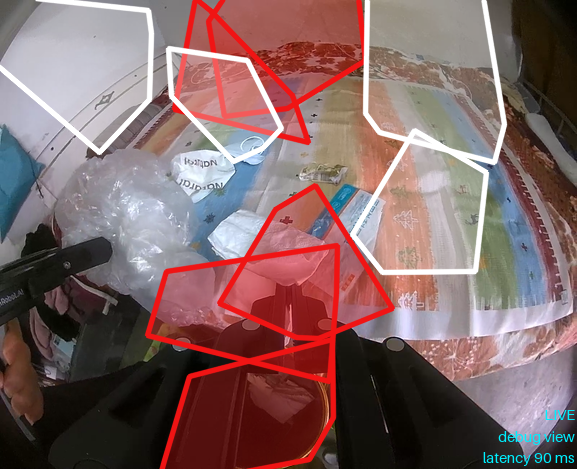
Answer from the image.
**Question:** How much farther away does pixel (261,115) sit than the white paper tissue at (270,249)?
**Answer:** 45.7 cm

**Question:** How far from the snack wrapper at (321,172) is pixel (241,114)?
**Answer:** 37.2 cm

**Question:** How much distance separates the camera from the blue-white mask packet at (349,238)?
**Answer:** 30.5 cm

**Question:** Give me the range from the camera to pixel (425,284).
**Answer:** 25.6 cm

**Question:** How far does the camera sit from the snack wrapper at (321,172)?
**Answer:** 40.1 cm

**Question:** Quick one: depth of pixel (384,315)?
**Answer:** 24.2 cm

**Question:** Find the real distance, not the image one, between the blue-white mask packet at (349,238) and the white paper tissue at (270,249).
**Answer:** 21.0 cm

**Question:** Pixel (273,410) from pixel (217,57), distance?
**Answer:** 166.7 cm

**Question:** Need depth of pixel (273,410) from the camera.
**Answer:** 37.1 cm

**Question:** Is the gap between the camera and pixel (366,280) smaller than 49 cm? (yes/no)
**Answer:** Yes

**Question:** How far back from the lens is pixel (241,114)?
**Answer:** 60.2 cm

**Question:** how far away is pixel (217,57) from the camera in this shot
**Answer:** 104.0 cm

